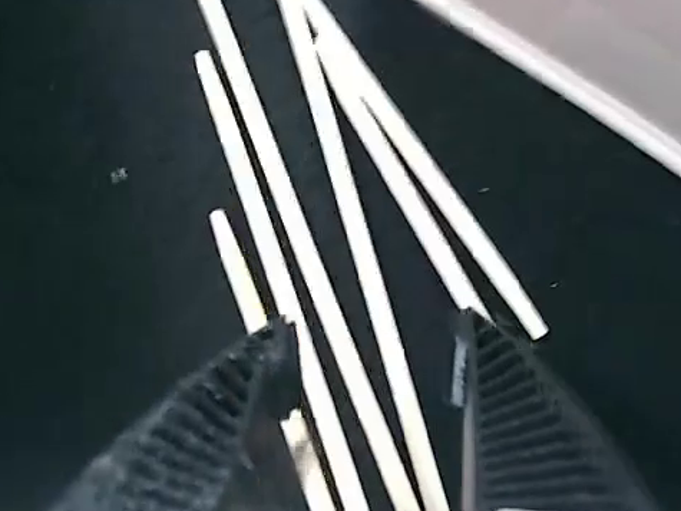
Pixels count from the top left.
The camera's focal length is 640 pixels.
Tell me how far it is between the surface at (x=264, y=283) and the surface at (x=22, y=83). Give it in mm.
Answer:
Approximately 89 mm
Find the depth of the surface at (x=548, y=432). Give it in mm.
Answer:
Approximately 98 mm
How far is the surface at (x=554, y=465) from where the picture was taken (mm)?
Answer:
Approximately 92 mm
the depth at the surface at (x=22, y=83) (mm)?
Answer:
Approximately 186 mm
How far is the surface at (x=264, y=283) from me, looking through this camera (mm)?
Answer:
Approximately 175 mm
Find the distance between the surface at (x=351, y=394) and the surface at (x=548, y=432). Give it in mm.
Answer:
Approximately 77 mm
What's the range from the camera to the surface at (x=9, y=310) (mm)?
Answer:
Approximately 172 mm
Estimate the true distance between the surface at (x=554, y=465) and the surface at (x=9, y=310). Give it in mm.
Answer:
Approximately 142 mm
